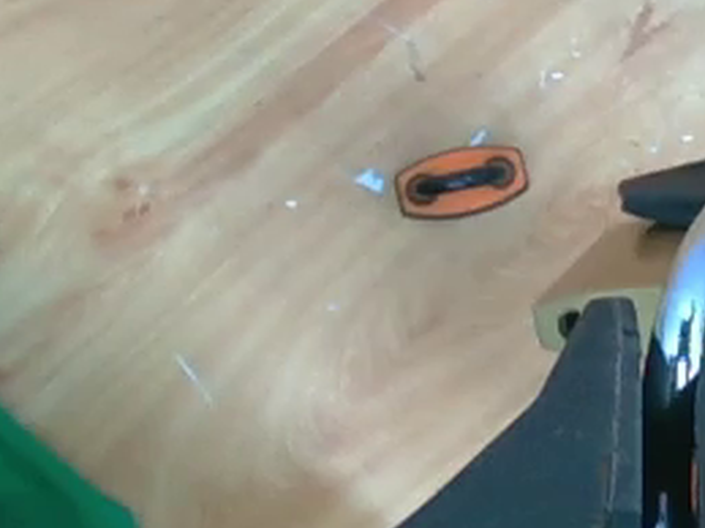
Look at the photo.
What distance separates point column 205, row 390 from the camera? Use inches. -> 17.9
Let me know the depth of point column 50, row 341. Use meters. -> 0.457
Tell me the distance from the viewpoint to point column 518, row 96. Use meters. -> 0.440
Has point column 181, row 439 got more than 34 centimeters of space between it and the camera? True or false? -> true
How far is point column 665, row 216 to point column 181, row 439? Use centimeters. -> 25.6
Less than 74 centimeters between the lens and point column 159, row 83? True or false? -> true
